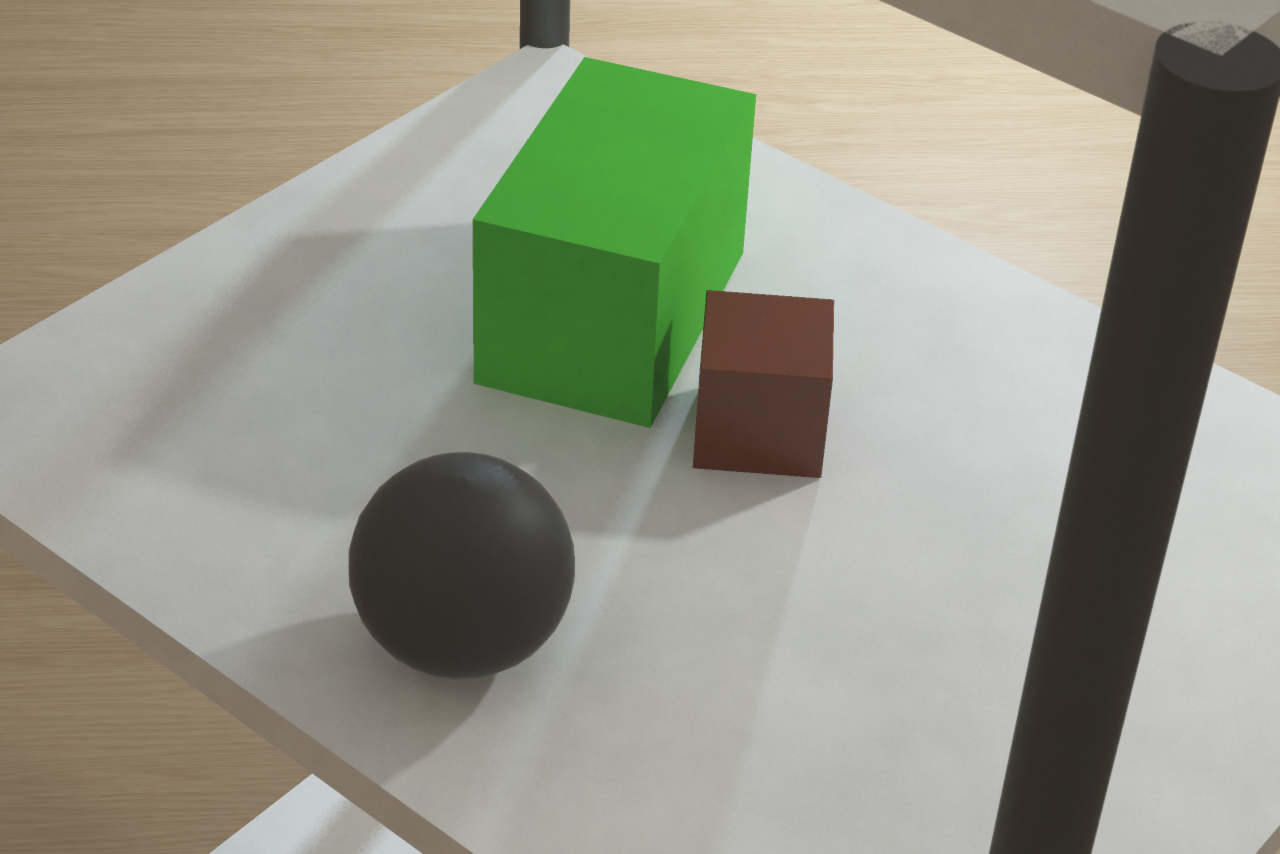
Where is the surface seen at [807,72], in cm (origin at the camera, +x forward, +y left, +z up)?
(138.9, -9.6, 20.4)

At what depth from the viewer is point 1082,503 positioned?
1.217 feet

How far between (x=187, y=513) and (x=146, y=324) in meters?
0.085

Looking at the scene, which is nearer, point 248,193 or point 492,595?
point 492,595

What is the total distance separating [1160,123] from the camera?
1.071 ft

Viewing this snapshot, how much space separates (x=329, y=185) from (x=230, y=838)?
0.286 metres

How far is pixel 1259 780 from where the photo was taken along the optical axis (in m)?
0.599

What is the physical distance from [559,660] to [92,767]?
1.346 ft

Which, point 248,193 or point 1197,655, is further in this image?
point 248,193

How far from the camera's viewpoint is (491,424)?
2.266 feet

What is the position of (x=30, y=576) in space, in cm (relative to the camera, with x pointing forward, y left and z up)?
(105.2, 26.5, -6.5)

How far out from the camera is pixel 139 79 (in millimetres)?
1356

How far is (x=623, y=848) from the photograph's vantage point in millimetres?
575

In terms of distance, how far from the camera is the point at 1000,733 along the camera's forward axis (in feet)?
1.994

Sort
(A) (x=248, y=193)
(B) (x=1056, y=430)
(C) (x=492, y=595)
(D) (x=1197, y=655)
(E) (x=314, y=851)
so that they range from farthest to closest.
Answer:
(A) (x=248, y=193)
(E) (x=314, y=851)
(B) (x=1056, y=430)
(D) (x=1197, y=655)
(C) (x=492, y=595)

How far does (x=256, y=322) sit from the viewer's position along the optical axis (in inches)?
28.43

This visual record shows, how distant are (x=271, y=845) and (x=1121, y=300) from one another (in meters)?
0.642
